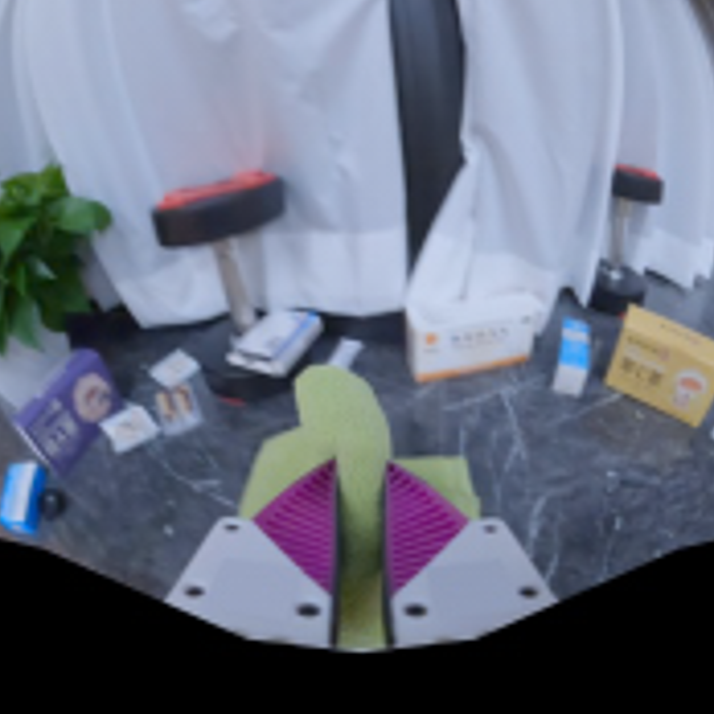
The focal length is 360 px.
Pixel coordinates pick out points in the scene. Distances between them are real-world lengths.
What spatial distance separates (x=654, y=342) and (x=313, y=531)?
1.430ft

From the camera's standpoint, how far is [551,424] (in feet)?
1.209

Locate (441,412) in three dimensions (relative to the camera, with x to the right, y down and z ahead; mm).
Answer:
(98, 66, 412)

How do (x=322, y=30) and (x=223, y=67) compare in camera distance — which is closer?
(x=322, y=30)

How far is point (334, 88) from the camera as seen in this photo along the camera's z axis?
0.977 feet

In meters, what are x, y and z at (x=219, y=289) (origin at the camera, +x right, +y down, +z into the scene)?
(-0.218, -0.104, 0.532)

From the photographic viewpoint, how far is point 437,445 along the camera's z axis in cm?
37.3

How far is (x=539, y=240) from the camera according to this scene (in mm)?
400

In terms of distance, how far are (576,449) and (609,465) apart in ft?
0.153

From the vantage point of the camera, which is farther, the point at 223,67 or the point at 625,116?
the point at 625,116

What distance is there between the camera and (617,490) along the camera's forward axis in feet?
0.913

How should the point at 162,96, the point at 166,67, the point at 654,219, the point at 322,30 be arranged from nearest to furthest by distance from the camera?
the point at 322,30, the point at 166,67, the point at 162,96, the point at 654,219

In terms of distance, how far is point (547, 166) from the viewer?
0.341 metres

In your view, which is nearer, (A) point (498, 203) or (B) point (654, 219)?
(A) point (498, 203)

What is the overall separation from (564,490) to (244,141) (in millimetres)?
528

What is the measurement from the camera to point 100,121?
0.954 feet

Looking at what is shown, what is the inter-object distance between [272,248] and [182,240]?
0.533 feet

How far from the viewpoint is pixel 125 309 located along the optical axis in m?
0.650

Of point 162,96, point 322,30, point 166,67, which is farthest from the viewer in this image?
point 162,96

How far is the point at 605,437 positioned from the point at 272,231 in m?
0.499

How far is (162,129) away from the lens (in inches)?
13.16

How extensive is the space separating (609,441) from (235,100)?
0.577 meters

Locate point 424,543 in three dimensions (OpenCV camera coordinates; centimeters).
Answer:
(2.0, 5.6, 9.6)
